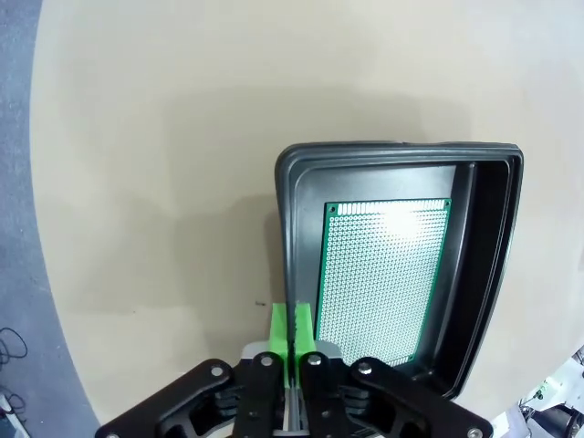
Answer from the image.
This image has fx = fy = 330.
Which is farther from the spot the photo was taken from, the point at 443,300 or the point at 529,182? The point at 529,182.
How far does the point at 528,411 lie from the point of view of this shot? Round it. Roughly 60 cm.
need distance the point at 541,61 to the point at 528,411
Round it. Roughly 86 cm.
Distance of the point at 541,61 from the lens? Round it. Roughly 21 cm.
